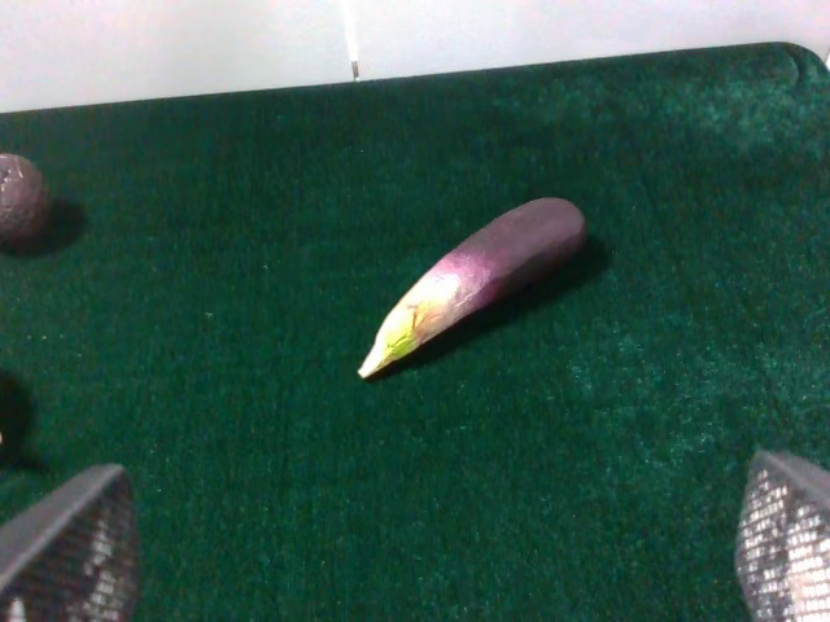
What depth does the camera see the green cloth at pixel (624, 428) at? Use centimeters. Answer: 43.6 cm
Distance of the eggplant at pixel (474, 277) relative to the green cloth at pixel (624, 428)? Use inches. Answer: 4.7 in
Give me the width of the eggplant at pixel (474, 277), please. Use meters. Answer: 0.039 m
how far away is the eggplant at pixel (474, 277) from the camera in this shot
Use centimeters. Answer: 46.7 cm
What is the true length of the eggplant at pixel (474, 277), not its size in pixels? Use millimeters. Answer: 150 mm
